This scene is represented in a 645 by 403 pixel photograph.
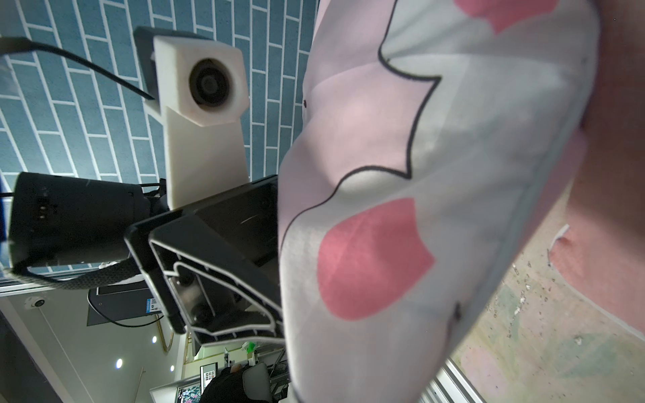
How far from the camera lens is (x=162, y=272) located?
11.4cm

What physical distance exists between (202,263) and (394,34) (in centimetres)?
10.6

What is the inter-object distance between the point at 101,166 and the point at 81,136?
6.9cm

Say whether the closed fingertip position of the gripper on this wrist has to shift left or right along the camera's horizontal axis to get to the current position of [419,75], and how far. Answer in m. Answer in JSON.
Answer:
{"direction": "right", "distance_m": 0.024}

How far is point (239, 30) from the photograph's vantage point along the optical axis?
1.784 feet

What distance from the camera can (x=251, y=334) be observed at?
0.096 metres

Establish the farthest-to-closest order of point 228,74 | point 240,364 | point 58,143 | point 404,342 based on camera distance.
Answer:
point 58,143
point 228,74
point 240,364
point 404,342

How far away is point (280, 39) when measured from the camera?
1.901ft

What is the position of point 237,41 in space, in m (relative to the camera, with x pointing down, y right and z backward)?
(-0.374, -0.209, -0.550)

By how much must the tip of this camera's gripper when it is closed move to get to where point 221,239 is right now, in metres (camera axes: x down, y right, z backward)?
(-0.036, -0.049, -0.013)

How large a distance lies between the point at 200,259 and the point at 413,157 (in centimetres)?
9.3

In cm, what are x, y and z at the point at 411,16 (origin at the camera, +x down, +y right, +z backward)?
(-4.9, 2.4, -6.2)

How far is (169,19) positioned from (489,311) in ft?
2.435

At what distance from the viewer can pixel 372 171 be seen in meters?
0.068

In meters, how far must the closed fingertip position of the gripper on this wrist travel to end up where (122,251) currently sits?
0.150

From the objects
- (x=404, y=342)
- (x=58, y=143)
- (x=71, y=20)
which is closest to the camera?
(x=404, y=342)

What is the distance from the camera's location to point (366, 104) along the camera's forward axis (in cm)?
7.1

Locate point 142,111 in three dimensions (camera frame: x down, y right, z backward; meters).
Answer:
(-0.209, -0.428, -0.535)

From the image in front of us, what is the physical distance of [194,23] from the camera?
1.669 ft

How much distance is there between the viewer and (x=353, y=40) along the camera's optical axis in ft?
0.270

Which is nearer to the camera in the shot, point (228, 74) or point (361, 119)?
point (361, 119)

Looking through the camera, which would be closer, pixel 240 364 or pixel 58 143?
pixel 240 364

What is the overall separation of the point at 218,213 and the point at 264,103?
0.578m

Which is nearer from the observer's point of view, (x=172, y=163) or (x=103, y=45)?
(x=172, y=163)

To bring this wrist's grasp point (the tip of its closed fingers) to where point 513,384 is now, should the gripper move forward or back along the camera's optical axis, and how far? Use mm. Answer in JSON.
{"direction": "forward", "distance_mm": 120}

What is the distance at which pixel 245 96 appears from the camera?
0.109 m

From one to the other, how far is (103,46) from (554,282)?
795 millimetres
